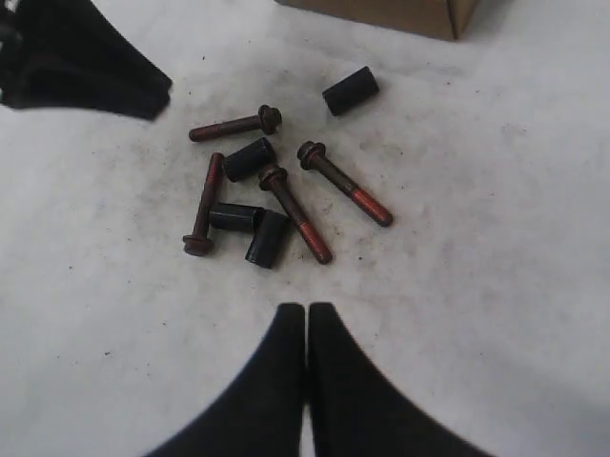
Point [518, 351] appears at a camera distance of 9.0 inches.
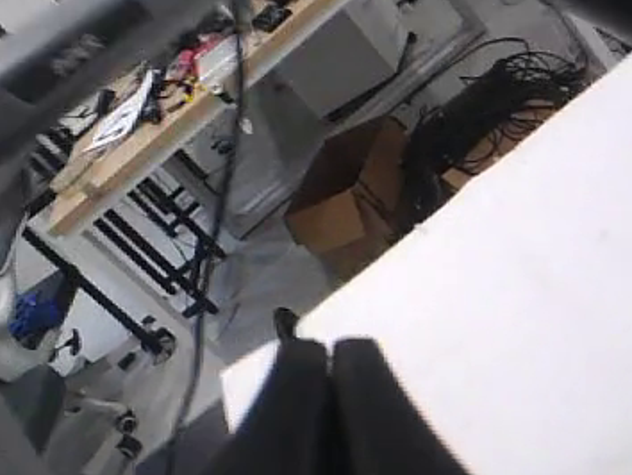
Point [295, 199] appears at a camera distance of 97.2 inches.
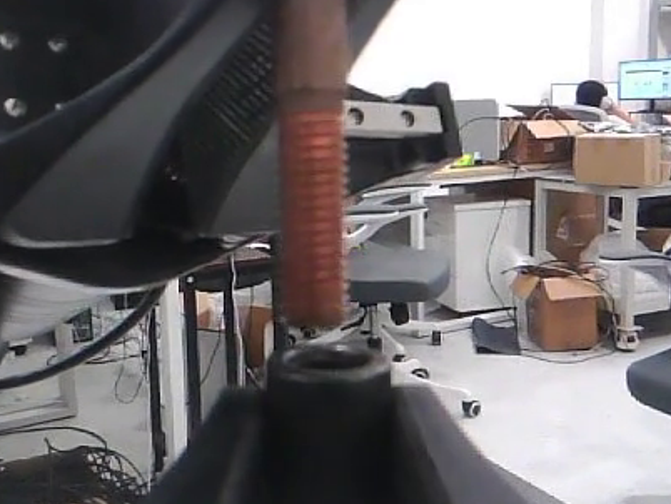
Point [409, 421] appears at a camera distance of 4.1 inches.
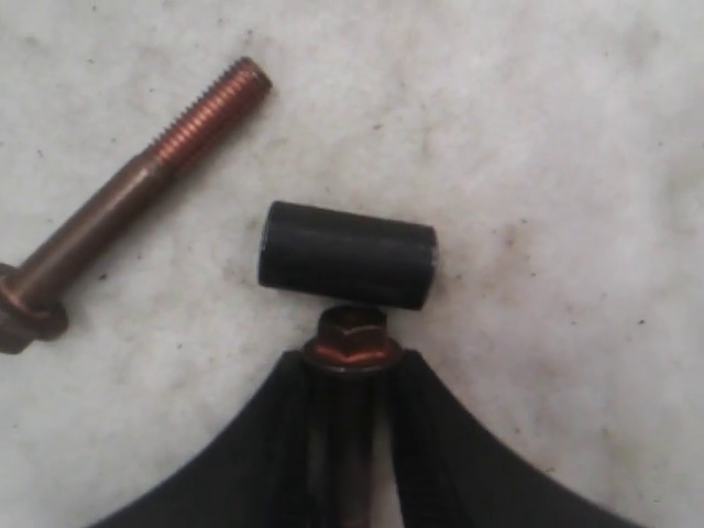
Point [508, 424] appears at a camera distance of 4.9 inches.
